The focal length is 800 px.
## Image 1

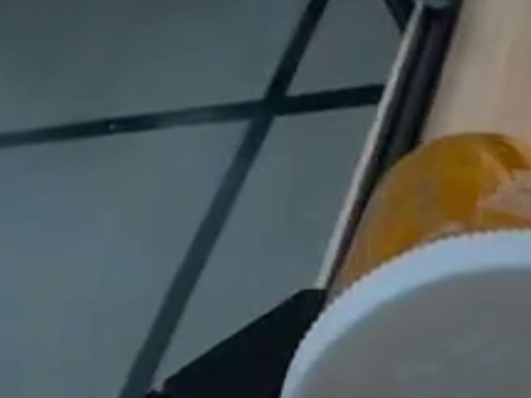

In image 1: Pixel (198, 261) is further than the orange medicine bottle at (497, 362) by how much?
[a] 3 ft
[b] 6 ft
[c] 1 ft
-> b
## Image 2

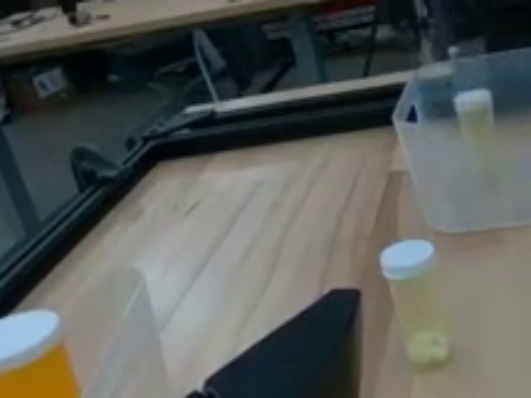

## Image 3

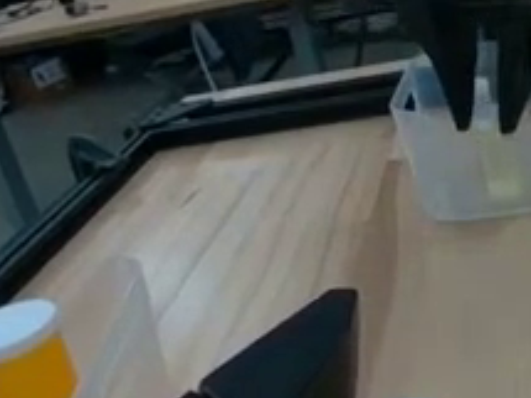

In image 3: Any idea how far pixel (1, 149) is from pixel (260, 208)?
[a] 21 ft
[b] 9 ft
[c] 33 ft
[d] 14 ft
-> b
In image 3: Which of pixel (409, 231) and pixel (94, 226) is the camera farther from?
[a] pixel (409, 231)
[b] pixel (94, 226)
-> b
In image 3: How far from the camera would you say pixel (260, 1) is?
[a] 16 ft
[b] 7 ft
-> b
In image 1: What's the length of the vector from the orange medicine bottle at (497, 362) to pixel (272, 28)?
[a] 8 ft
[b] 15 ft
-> a
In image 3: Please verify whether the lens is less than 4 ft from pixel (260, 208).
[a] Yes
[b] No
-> a
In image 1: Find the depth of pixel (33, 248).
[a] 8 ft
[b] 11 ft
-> a
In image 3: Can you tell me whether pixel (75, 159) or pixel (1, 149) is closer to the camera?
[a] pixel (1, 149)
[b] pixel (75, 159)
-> b
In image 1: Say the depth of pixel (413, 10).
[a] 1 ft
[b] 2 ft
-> b
